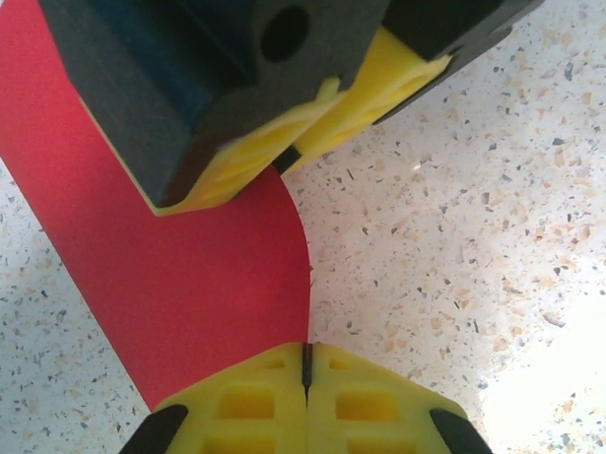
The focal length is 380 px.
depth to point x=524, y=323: 11.2 centimeters
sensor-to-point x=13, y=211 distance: 15.8 centimeters
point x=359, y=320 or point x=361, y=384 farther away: point x=359, y=320
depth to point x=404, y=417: 6.1 centimeters
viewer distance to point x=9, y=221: 15.9 centimeters
